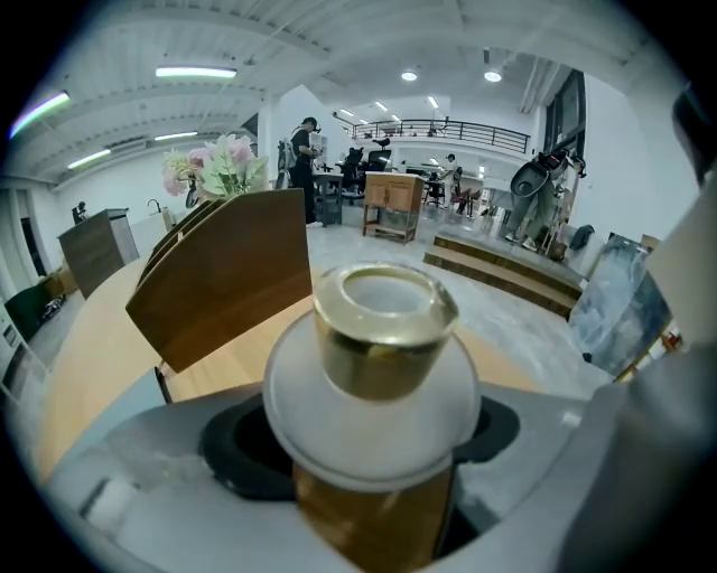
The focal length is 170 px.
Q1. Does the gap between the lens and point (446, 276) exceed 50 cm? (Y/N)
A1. Y

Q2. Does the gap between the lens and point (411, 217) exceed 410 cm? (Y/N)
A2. N

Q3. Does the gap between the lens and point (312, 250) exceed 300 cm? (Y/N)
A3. N

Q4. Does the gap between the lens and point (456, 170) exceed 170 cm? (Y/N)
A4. Y

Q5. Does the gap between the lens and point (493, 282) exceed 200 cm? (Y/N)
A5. N

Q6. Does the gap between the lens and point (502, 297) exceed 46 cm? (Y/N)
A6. Y

